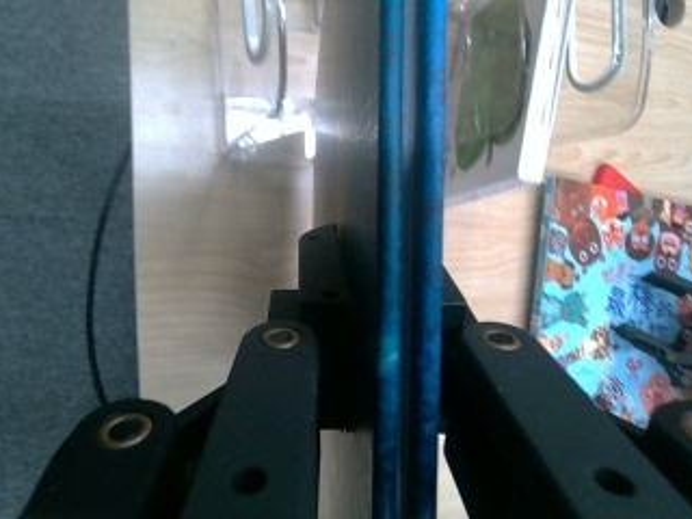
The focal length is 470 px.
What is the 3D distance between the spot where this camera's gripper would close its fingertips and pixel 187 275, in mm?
249

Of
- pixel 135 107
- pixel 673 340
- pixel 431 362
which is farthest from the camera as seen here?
pixel 673 340

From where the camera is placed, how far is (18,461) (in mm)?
842

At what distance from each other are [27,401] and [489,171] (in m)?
0.936

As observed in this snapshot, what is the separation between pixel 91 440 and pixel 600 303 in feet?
1.654

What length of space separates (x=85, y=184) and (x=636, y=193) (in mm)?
887

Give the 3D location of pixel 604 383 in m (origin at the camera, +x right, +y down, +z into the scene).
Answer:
(0.256, 0.124, 0.482)

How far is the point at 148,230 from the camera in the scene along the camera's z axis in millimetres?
319

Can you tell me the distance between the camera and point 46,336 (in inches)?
33.61

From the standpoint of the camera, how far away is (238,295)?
0.347 m

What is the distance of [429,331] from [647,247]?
1.719 ft

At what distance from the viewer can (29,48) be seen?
0.830 m

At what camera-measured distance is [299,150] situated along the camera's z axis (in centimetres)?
36.3

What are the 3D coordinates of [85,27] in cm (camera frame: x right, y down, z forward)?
(-50.4, -45.0, 86.8)

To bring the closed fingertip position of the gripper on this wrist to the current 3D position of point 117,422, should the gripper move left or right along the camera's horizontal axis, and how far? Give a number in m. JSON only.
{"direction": "left", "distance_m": 0.032}

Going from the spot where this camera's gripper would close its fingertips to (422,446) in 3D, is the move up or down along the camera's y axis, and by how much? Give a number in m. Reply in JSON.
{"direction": "down", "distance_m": 0.025}

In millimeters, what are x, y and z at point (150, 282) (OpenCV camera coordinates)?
(-138, 16, 321)

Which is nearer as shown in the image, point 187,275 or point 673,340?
point 187,275

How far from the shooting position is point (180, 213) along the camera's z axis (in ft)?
1.076

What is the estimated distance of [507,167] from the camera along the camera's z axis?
0.966ft

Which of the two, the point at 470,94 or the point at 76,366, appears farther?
the point at 76,366

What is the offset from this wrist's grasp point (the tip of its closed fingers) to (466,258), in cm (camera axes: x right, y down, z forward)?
(10.5, -0.3, 32.0)

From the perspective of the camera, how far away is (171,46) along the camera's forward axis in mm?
321

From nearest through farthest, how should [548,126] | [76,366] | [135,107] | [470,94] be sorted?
[548,126] → [135,107] → [470,94] → [76,366]

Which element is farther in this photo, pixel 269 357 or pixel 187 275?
pixel 187 275

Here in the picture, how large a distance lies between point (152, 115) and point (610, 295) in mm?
449

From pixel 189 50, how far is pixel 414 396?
331 millimetres
